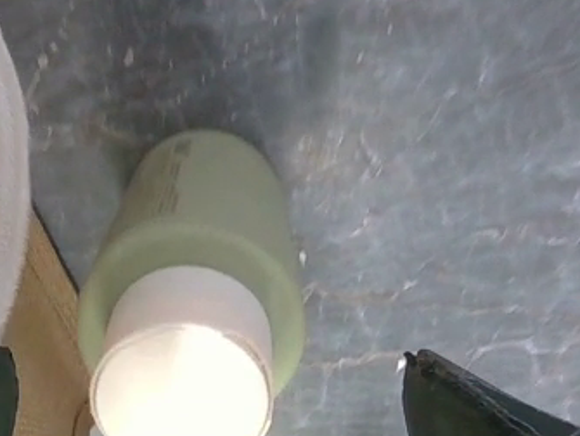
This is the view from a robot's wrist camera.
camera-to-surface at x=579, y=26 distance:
29.7 cm.
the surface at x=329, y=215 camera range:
31.7 cm.
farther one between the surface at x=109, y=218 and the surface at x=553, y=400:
The surface at x=553, y=400.
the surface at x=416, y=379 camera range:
14.3 cm.
